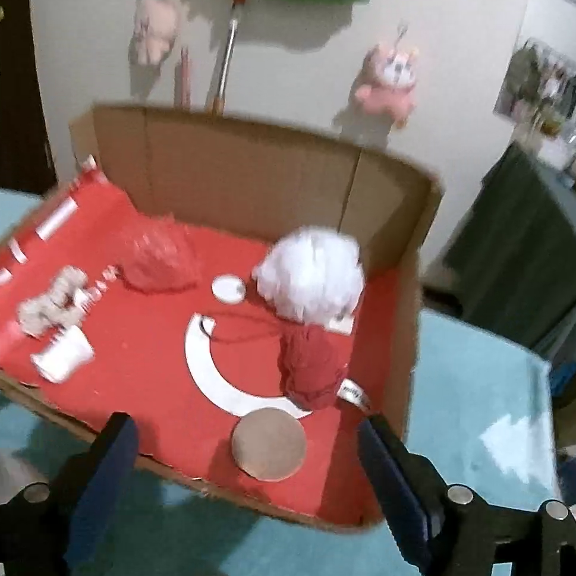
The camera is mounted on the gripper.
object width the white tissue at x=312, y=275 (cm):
9.5
